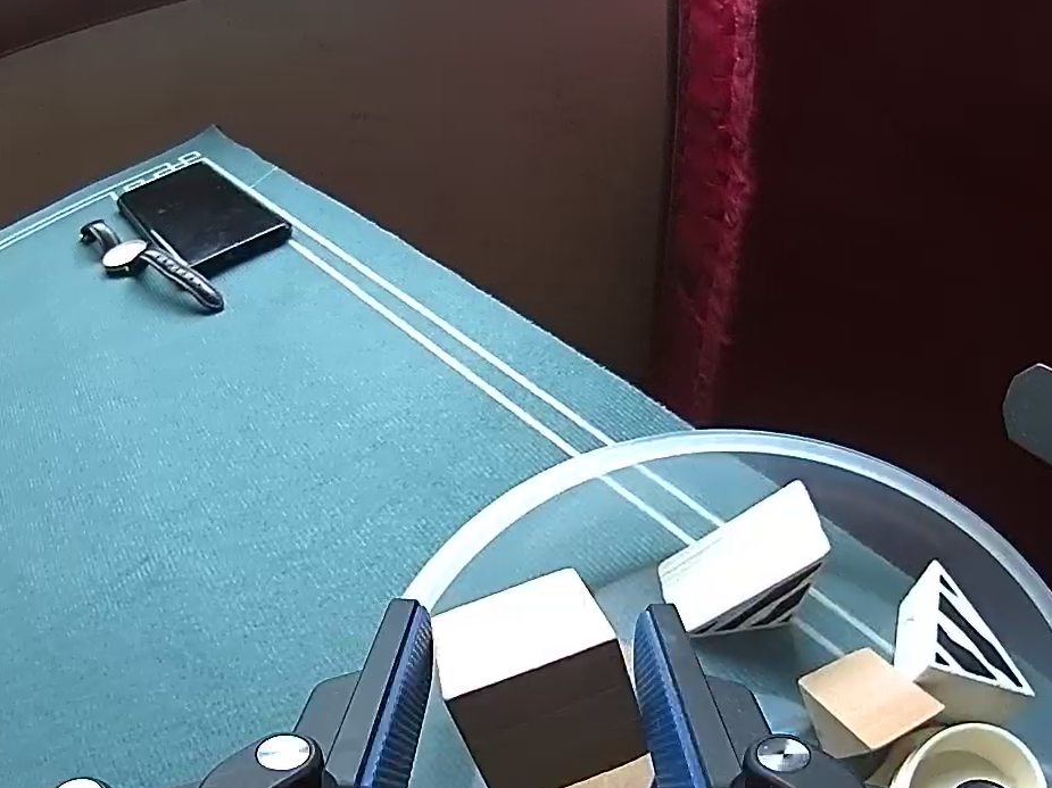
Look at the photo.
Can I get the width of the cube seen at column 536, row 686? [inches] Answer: about 1.1 in
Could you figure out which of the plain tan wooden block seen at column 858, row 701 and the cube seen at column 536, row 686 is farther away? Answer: the plain tan wooden block
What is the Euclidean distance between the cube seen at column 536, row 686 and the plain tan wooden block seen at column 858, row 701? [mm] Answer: about 128 mm
